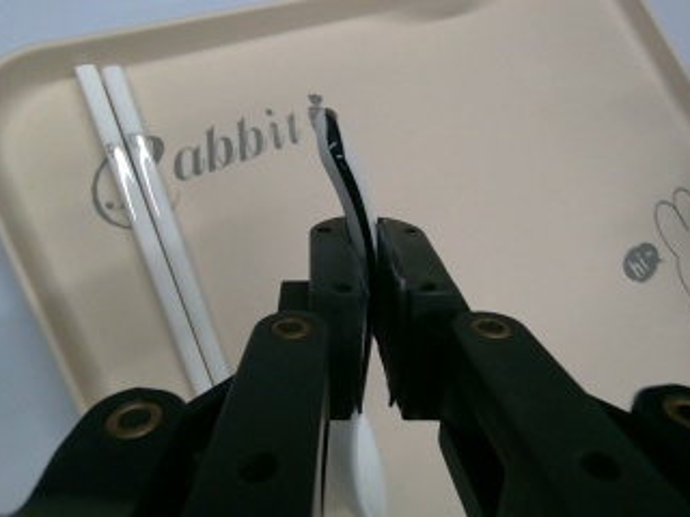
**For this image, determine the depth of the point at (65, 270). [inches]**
5.9 inches

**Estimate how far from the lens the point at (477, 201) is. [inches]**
8.9 inches

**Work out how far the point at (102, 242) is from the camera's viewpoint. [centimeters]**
15.6 centimeters

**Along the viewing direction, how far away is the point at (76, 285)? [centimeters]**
15.0 centimeters

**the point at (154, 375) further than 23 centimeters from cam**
no

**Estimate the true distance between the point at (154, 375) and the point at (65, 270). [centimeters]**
4.5 centimeters

